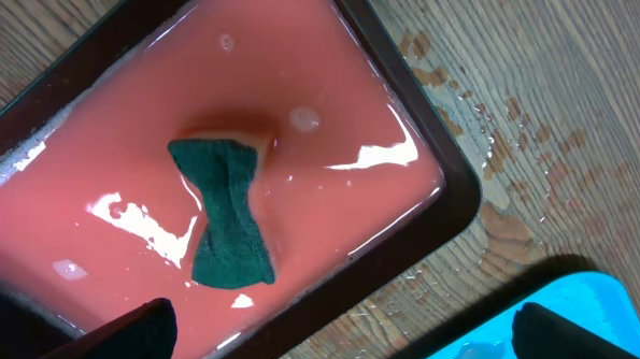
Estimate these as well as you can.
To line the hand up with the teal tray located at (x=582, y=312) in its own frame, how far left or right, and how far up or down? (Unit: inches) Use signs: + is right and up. [7.6, -5.4]
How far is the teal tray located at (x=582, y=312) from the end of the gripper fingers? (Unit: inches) 10.9
